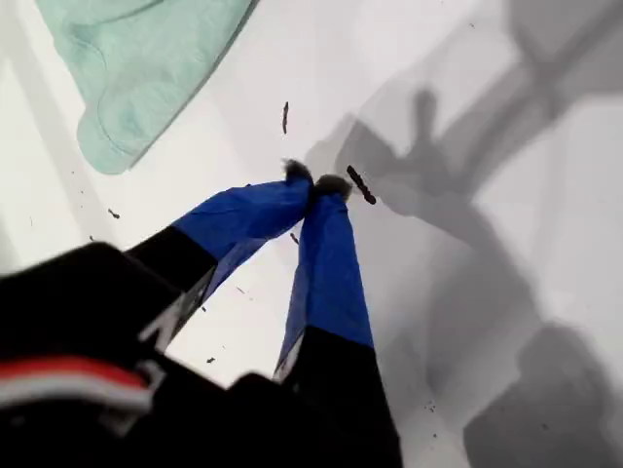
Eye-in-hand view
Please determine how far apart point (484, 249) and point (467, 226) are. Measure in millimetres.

I get 8 mm.

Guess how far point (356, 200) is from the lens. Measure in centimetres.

The camera is 16.7 cm from point (356, 200).

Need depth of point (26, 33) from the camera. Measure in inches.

It's about 10.6 in away.

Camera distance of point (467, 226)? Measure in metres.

0.146 m or so.

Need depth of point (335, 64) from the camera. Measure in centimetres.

Roughly 16.0 cm.

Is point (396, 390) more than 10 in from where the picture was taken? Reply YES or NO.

NO

